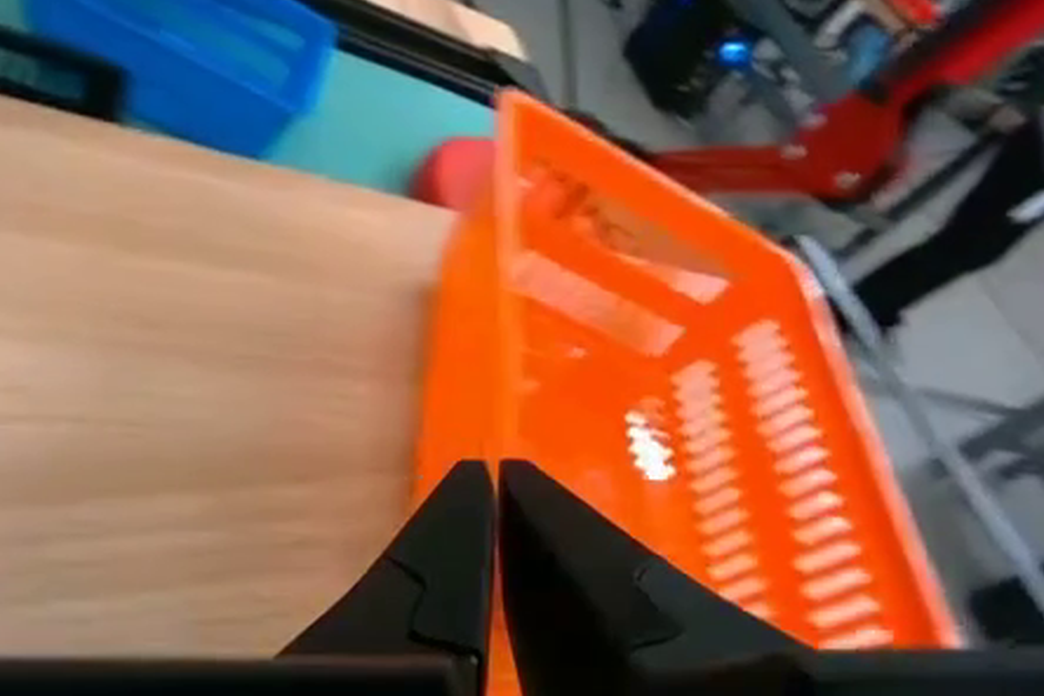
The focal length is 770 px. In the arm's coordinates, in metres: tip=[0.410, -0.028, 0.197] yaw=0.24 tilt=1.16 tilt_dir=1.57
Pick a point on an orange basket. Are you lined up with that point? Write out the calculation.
Orange basket: pixel (638, 365)
Going straight down, the gripper lands at: (351, 647)
Error right in the picture ≈ 0.084 m
Error up in the picture ≈ 0.102 m
Picture right, in the arm's axes = (cos(yaw), sin(yaw)) = (cos(0.24), sin(0.24)) = (0.971, 0.238)
Picture up, in the arm's axes = (-sin(yaw), cos(yaw)) = (-0.238, 0.971)
Move = error right × picture right + error up × picture up = 0.084 × (0.971, 0.238) + 0.102 × (-0.238, 0.971) = (0.057, 0.119) m
New position = tip + move = (0.410, -0.028) + (0.057, 0.119) = (0.467, 0.091) m
Length of the move = √(0.057² + 0.119²) = 0.132 m
Lined up (within 0.02 m)? 0.132 ≥ 0.02, so no
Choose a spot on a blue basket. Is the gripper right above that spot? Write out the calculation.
Blue basket: pixel (189, 67)
Going straight down, the gripper lands at: (351, 647)
Error right in the picture ≈ -0.079 m
Error up in the picture ≈ 0.320 m
Picture right, in the arm's axes = (cos(yaw), sin(yaw)) = (cos(0.24), sin(0.24)) = (0.971, 0.238)
Picture up, in the arm's axes = (-sin(yaw), cos(yaw)) = (-0.238, 0.971)
Move = error right × picture right + error up × picture up = -0.079 × (0.971, 0.238) + 0.320 × (-0.238, 0.971) = (-0.153, 0.292) m
New position = tip + move = (0.410, -0.028) + (-0.153, 0.292) = (0.257, 0.264) m
Length of the move = √((-0.153)² + 0.292²) = 0.330 m
Lined up (within 0.02 m)? 0.330 ≥ 0.02, so no
